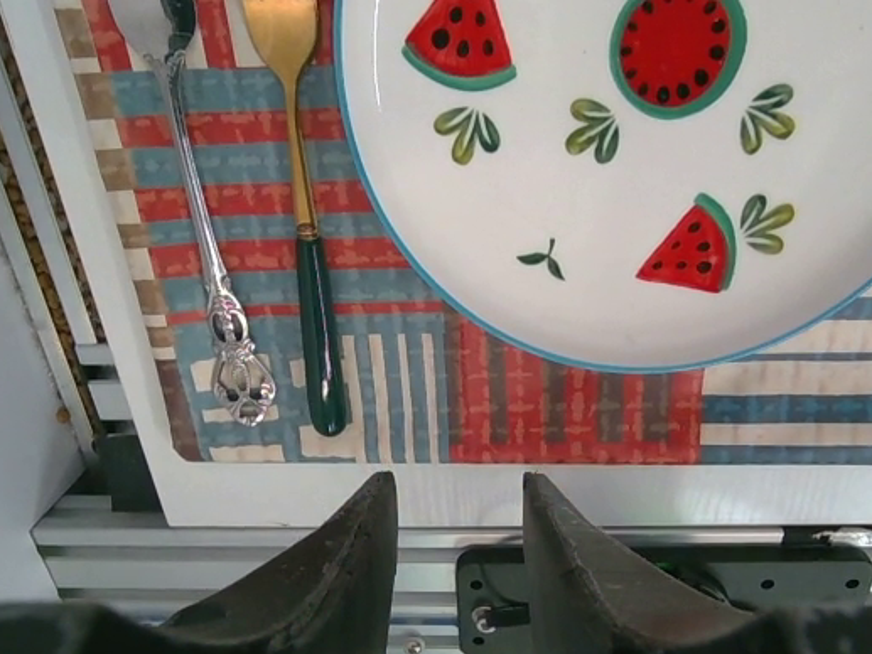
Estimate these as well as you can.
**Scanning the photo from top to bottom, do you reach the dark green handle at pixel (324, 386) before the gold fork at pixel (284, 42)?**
no

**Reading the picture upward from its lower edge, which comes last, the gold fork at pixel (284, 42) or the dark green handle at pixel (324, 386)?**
the gold fork

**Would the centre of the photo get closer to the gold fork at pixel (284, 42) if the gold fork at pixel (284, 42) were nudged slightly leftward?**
no

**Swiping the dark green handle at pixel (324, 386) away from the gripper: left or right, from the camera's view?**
left

